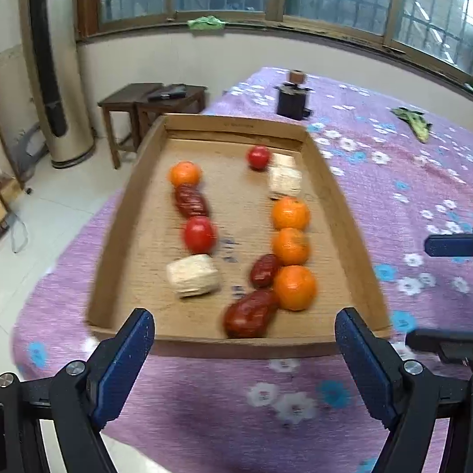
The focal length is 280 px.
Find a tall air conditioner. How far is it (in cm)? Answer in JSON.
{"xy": [68, 103], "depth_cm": 138.4}
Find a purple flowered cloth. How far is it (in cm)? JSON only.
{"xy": [291, 426], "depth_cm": 14.5}
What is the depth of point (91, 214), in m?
1.333
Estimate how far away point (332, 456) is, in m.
0.129
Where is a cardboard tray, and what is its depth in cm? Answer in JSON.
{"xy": [142, 240], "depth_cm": 23.4}
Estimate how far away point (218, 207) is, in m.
0.273
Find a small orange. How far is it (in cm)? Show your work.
Position in the image: (296, 286)
Opposite edges: (295, 265), (295, 310)
Apparent size = 310 - 265 = 45 px
Physical size ~ 3.3 cm
Distance = focal length * physical size / apparent size = 280 * 3.3 / 45 = 20.5 cm
